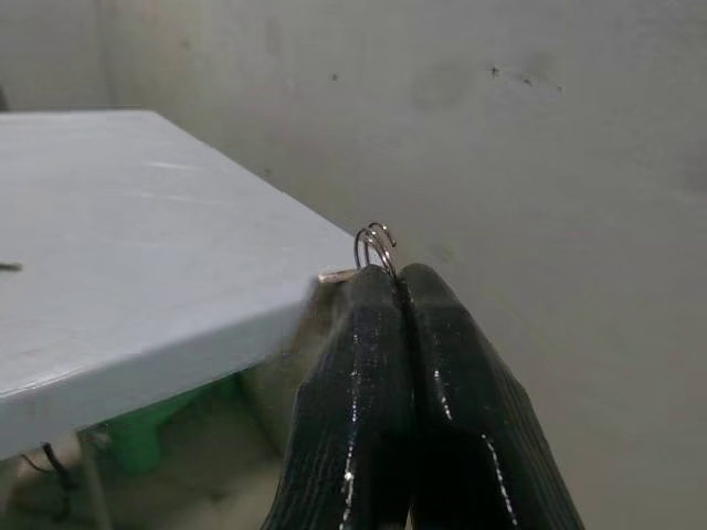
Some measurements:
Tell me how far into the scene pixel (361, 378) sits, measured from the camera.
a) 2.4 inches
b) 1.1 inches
a
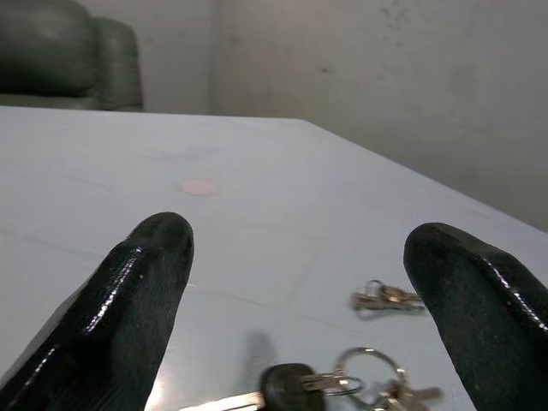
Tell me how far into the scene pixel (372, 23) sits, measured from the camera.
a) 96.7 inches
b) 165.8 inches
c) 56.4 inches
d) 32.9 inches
d
